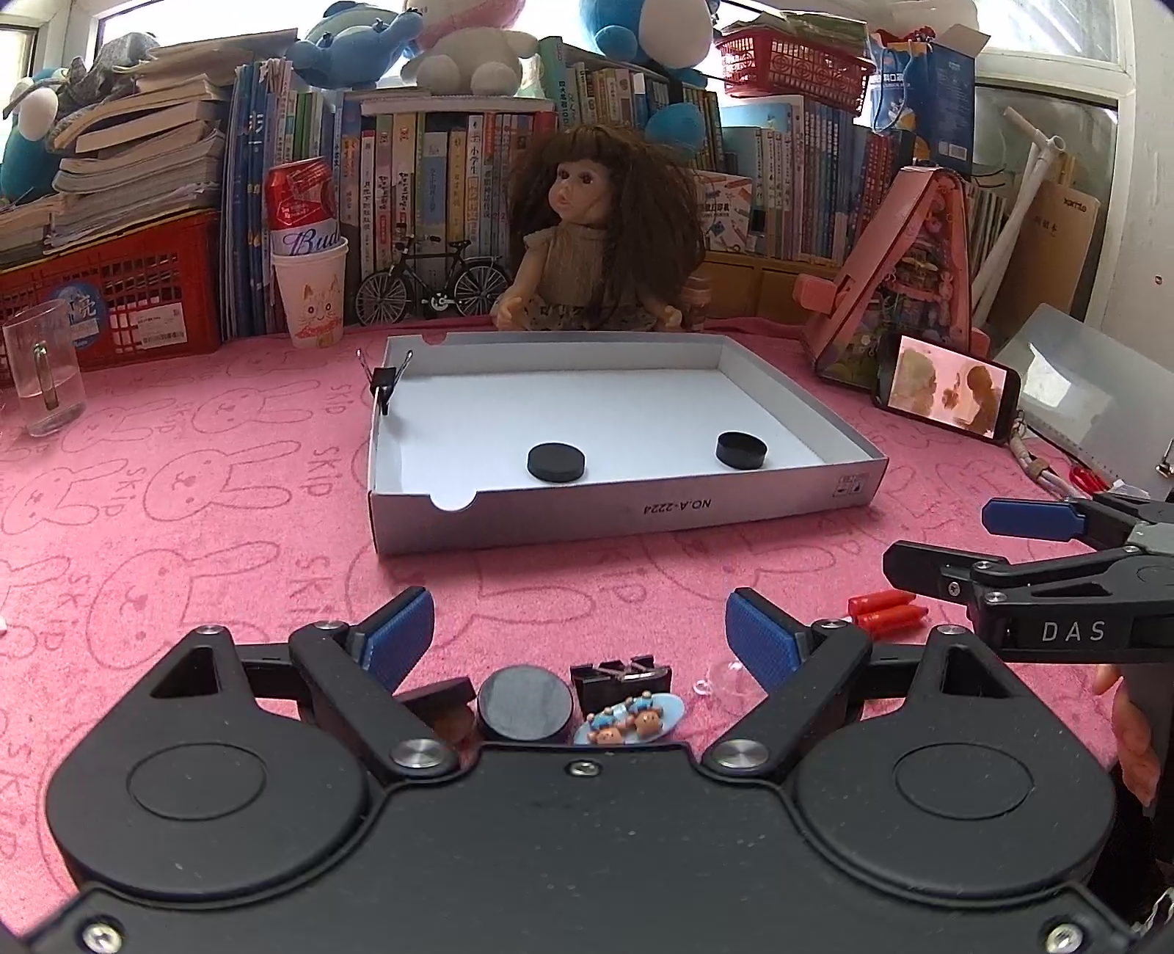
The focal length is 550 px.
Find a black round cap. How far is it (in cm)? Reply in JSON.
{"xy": [739, 452], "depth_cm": 34.7}
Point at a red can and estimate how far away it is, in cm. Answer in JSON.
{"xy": [299, 190], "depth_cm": 39.0}
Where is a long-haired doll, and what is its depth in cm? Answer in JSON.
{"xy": [605, 220], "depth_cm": 47.6}
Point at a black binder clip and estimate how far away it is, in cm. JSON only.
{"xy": [381, 382], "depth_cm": 32.8}
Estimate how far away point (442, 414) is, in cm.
37.1
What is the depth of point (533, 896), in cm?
3.9
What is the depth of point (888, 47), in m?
0.568
